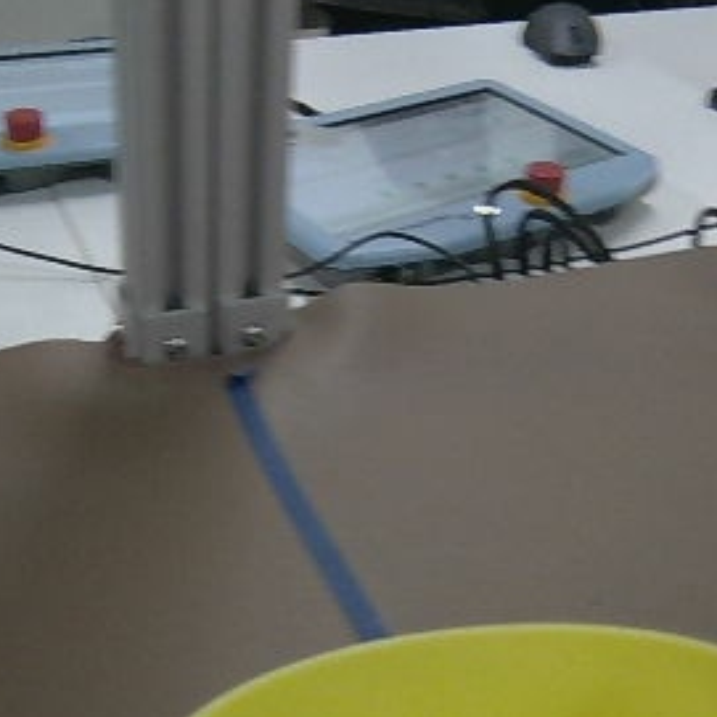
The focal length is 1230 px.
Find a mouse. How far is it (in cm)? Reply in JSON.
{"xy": [562, 33], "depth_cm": 111.0}
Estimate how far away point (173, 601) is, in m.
0.389
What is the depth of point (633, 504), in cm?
44.6
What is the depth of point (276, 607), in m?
0.390
